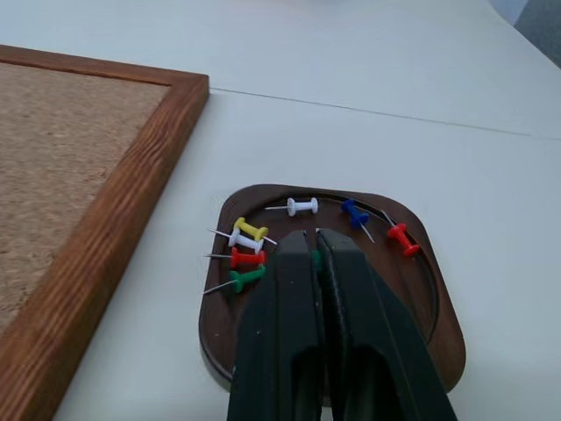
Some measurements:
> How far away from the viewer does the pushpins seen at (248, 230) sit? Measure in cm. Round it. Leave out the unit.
15
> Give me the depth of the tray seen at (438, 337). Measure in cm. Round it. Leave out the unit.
13
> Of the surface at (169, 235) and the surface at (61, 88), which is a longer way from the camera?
surface at (61, 88)
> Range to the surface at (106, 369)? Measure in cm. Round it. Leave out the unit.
11
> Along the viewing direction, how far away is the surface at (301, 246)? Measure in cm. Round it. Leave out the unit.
8
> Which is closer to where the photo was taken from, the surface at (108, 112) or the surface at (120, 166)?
surface at (120, 166)
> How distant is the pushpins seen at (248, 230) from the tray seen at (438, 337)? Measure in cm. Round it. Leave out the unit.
9
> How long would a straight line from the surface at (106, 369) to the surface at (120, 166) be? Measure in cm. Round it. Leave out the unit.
9
